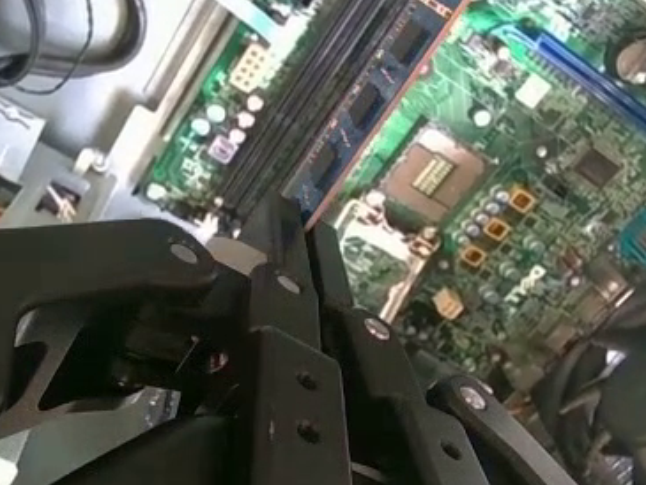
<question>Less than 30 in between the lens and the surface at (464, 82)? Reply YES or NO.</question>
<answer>YES</answer>
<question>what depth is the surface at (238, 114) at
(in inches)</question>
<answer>12.6 in</answer>
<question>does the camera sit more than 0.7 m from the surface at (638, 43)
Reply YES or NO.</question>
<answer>NO</answer>
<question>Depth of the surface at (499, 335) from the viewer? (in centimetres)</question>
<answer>40.3 cm</answer>
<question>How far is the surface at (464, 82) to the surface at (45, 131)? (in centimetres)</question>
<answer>20.4 cm</answer>
